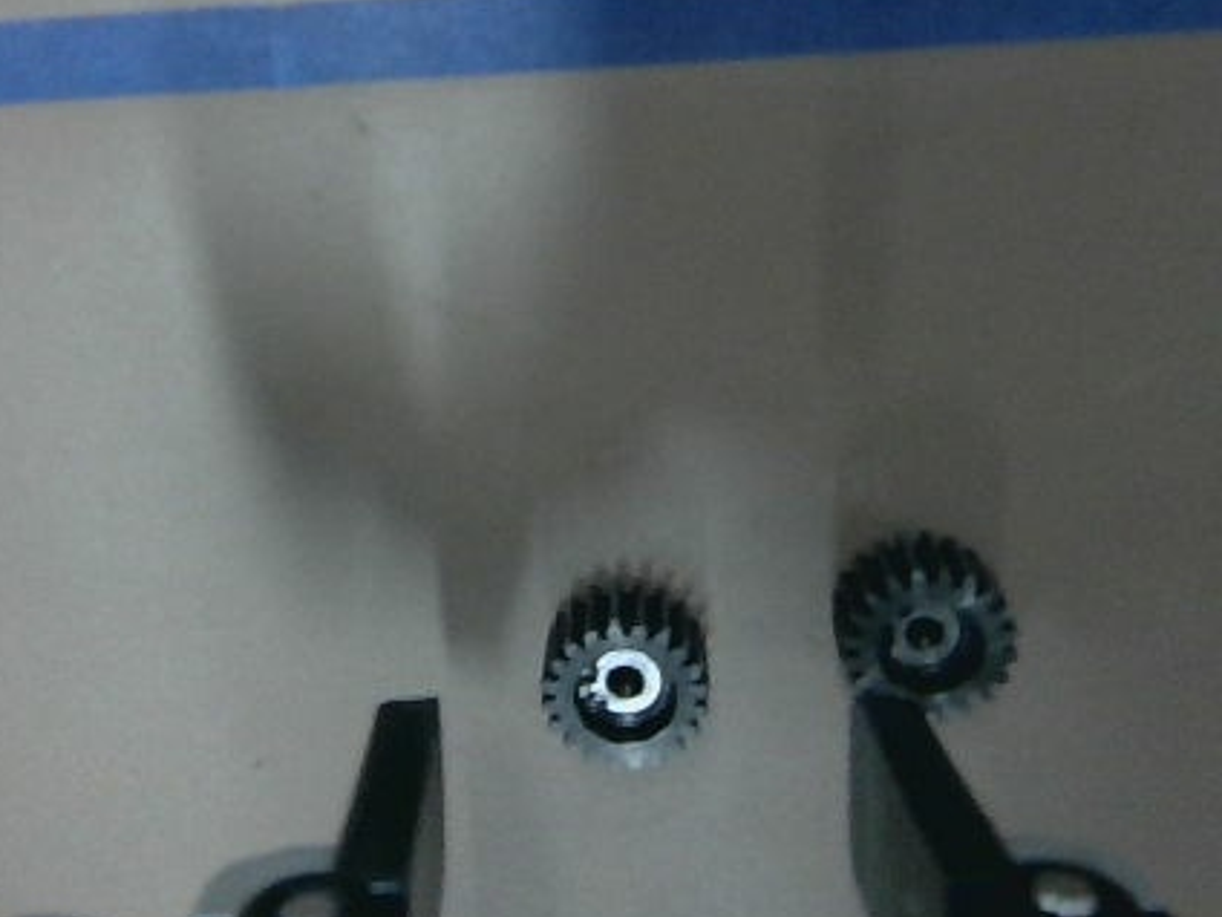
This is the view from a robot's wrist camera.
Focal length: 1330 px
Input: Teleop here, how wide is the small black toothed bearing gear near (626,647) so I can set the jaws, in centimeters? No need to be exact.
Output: roughly 2 centimeters
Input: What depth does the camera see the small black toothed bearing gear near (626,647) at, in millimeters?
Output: roughly 183 millimeters
